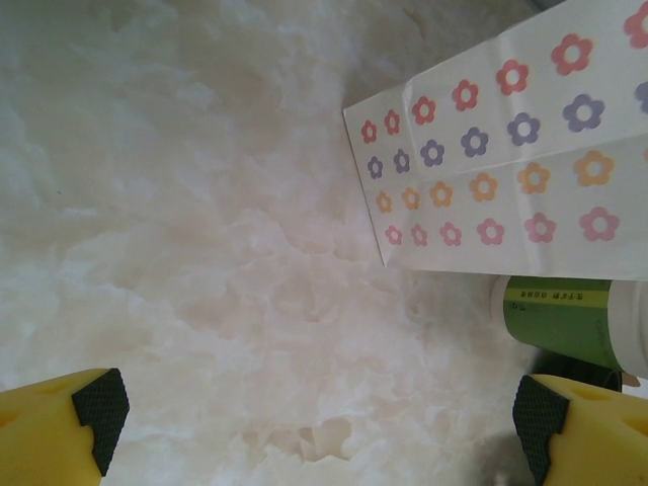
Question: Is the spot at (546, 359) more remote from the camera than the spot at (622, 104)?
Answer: yes

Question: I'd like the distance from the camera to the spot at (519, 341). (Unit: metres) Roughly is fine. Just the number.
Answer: 0.33

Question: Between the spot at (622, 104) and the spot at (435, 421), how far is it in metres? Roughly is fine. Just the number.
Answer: 0.24

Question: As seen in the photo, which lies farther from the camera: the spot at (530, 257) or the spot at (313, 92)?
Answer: spot at (313, 92)

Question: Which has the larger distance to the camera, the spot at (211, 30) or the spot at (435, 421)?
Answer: spot at (435, 421)

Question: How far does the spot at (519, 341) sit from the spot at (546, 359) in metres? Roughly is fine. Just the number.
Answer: 0.08

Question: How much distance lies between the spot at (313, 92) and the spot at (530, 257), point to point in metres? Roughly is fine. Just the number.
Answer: 0.16

